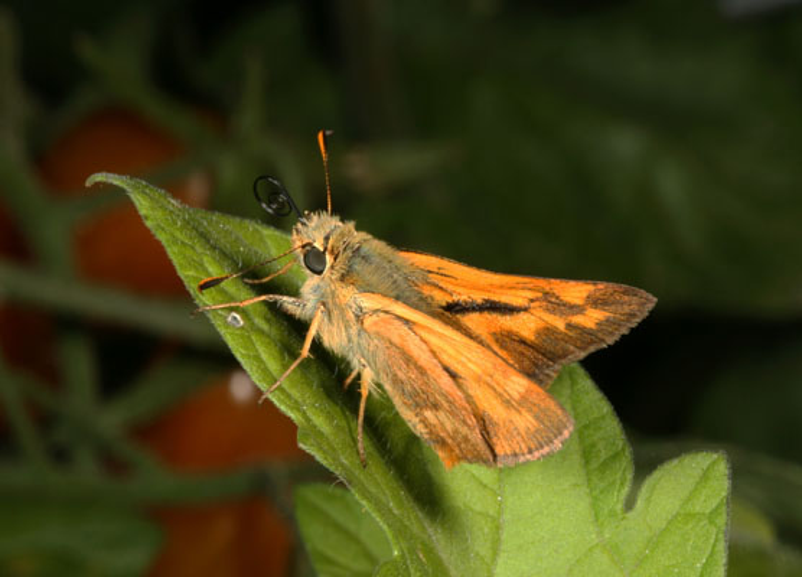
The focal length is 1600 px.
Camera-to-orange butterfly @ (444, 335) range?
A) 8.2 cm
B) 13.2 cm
A
